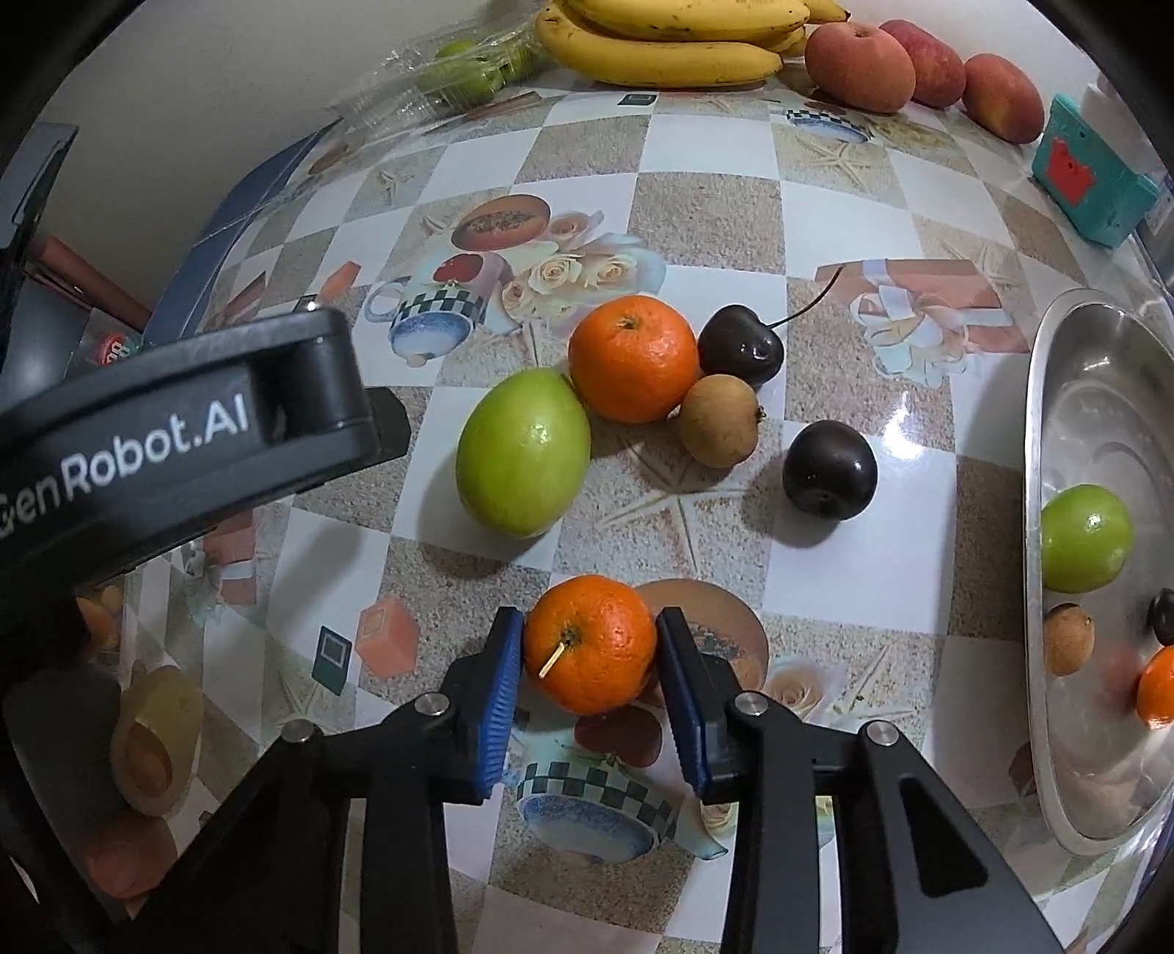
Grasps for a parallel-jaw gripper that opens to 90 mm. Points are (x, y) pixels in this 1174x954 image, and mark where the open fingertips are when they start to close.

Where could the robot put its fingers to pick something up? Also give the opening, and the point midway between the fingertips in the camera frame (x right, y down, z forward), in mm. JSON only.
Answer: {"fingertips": [[798, 572], [839, 391]], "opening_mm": 61, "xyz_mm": [72, -9, 123]}

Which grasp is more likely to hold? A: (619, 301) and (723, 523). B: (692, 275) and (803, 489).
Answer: A

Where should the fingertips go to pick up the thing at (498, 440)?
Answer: [[585, 305], [651, 489]]

